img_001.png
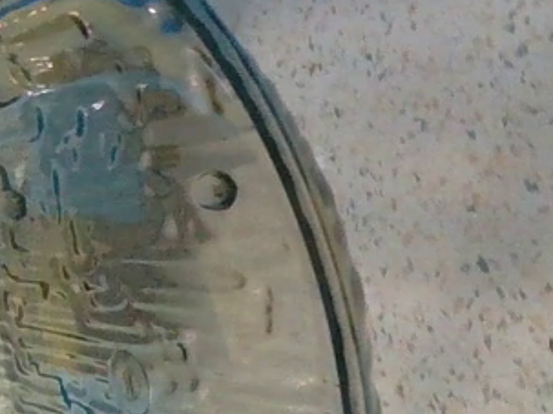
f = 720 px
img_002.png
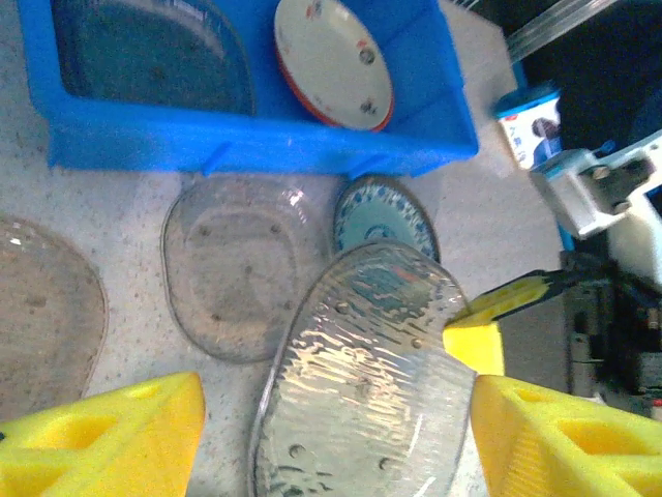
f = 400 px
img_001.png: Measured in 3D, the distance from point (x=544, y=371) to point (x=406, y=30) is 10.6 cm.
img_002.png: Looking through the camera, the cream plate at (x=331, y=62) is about 42.1 cm away.
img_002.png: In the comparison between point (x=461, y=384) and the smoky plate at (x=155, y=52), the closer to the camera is point (x=461, y=384).
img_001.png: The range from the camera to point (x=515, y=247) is 18.5 cm.
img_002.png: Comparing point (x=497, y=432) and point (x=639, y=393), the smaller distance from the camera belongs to point (x=497, y=432).
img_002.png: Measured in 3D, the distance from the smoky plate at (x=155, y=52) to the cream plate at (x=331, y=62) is 18.2 cm.
